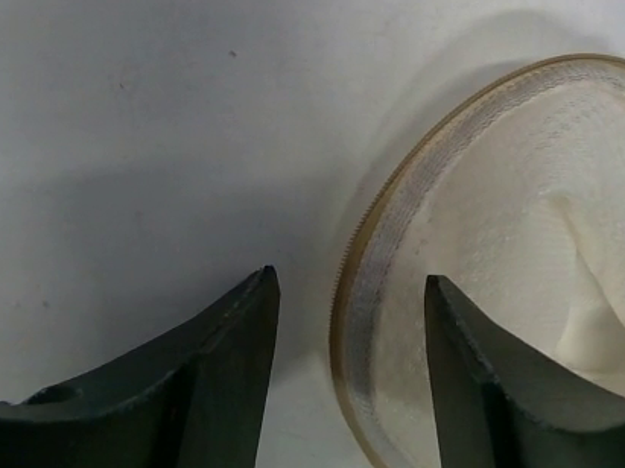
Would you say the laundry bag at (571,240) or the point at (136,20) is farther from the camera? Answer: the laundry bag at (571,240)
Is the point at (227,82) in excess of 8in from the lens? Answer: no
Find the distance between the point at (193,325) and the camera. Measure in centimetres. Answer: about 10.8cm
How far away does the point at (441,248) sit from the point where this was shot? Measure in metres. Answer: about 0.171m
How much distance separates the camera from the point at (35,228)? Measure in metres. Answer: about 0.123m
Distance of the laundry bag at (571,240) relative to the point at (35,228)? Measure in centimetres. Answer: about 15.9cm
